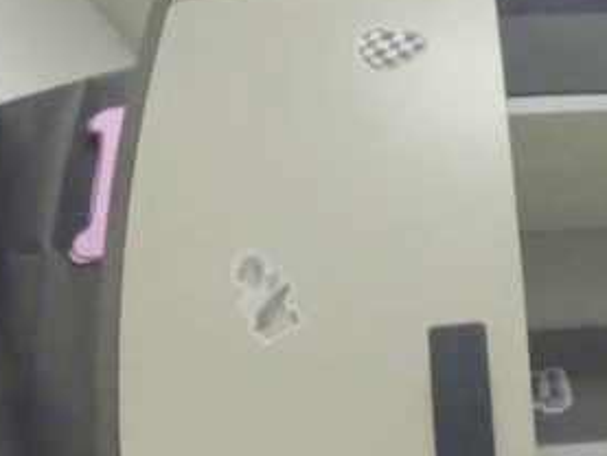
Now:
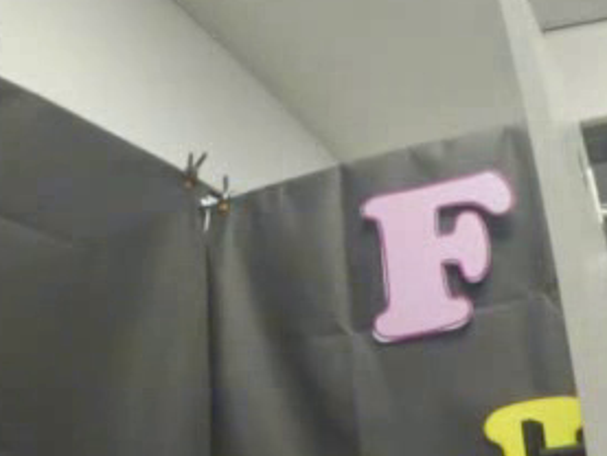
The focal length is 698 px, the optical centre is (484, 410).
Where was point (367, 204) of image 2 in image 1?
[95, 118]
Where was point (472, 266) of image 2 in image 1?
hidden
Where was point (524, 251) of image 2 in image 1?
hidden
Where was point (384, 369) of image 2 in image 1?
[74, 291]
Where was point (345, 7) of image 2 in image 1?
out of view
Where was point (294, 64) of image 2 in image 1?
out of view
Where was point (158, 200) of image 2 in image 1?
out of view
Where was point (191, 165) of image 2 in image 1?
out of view
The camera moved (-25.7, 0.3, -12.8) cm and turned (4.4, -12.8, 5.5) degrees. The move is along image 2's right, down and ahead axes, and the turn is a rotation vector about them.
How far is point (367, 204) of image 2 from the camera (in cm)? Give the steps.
In image 1: (95, 118)
Lens distortion: too large to triangulate
Depth by eye ~ 129.1 cm
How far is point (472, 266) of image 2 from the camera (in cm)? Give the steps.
In image 1: hidden, so can't triangulate
Depth by eye ~ 119.4 cm
